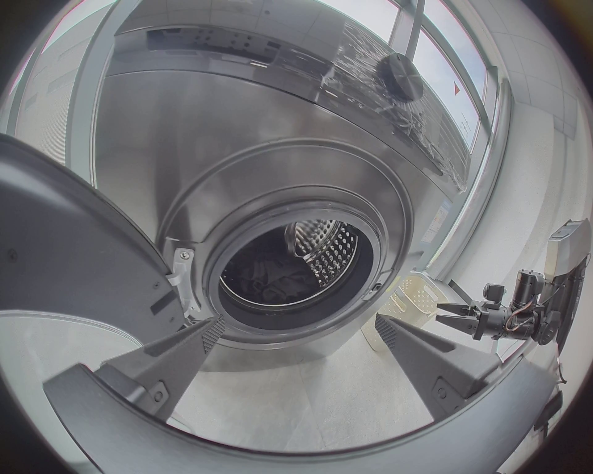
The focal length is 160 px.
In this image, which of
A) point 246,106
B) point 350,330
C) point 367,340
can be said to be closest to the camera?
point 246,106

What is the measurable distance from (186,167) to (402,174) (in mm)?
249

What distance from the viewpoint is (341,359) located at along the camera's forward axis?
58.6 cm

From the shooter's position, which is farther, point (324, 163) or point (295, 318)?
point (295, 318)

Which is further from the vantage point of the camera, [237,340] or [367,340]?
[367,340]

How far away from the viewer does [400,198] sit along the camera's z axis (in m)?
0.207

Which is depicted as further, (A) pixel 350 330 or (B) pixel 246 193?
(A) pixel 350 330

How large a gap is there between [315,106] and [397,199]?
0.169 meters

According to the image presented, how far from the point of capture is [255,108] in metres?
0.109

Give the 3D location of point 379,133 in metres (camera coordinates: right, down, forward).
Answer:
(0.091, -0.112, 0.142)

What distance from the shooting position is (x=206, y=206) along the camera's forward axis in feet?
0.484

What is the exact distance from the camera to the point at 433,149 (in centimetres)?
16.3

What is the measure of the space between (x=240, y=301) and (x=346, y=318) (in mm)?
274

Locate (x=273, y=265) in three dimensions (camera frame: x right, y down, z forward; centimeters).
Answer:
(-5.7, 7.4, 41.0)

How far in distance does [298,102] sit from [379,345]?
917 mm

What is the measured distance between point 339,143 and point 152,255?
0.686ft

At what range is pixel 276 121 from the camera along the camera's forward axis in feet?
0.393

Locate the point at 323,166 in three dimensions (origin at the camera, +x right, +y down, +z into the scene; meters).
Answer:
(0.029, -0.073, 0.157)

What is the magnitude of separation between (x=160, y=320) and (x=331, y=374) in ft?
2.215

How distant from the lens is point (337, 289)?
37.8cm

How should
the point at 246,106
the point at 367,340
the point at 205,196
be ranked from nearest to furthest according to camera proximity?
the point at 246,106, the point at 205,196, the point at 367,340

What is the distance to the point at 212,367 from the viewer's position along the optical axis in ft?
1.246

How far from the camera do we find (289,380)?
1.519 feet
